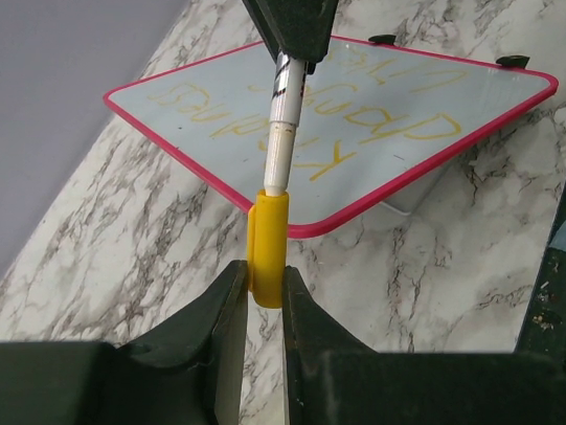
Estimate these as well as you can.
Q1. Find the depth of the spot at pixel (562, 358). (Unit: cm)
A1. 27.6

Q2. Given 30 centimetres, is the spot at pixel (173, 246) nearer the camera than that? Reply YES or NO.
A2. NO

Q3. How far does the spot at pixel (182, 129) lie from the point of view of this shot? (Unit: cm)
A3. 34.4

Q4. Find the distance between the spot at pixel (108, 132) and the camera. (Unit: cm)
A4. 73.2

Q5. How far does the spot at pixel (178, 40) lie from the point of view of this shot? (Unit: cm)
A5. 77.9

